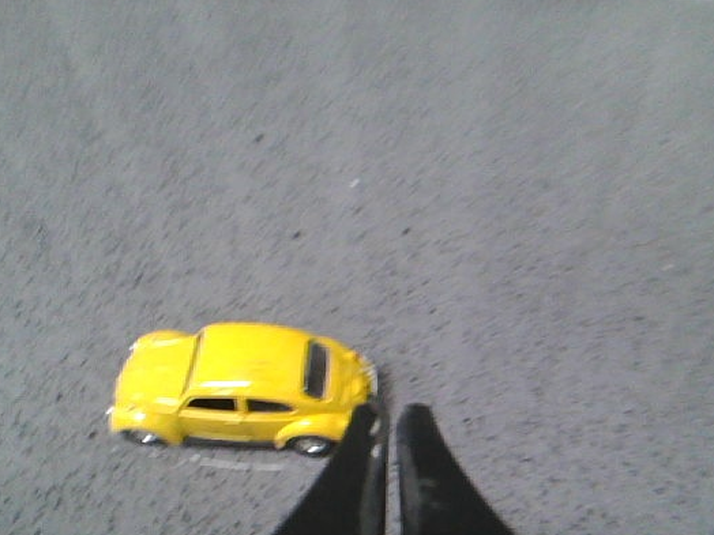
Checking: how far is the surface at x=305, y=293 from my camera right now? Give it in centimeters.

That's 33.3 cm.

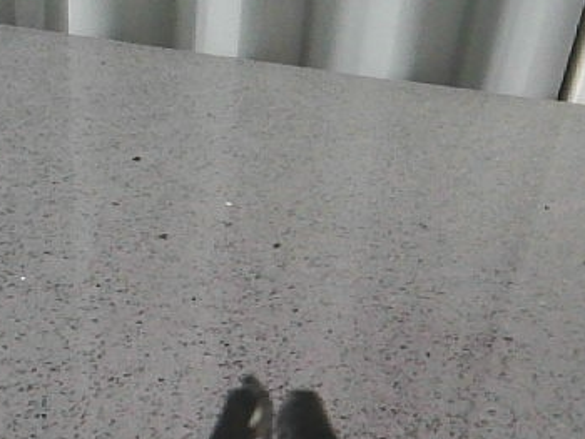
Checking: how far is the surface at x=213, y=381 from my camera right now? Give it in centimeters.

That's 33.0 cm.

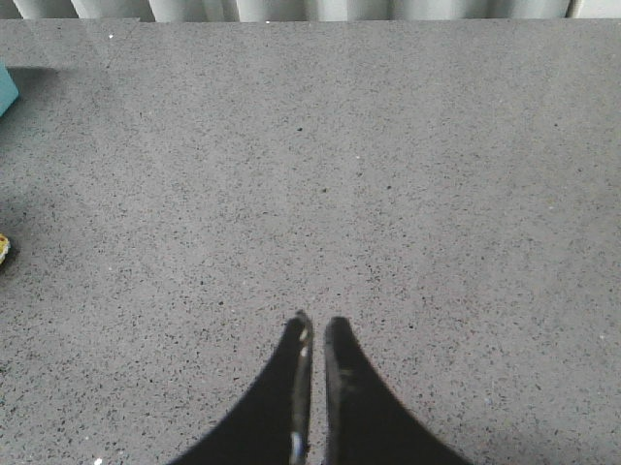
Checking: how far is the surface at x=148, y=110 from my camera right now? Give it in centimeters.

That's 53.1 cm.

